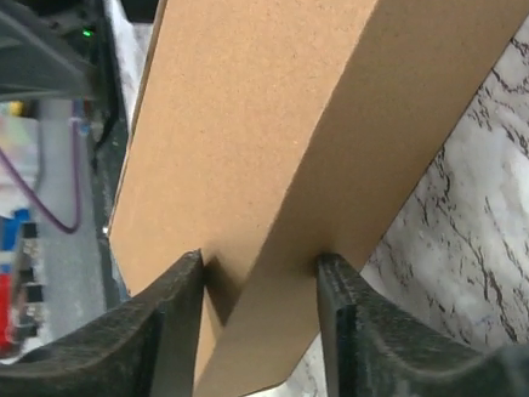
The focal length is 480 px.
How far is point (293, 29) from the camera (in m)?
0.113
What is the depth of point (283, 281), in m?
0.143
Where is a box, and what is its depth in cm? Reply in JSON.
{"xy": [328, 39], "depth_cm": 10.4}
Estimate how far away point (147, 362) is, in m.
0.076
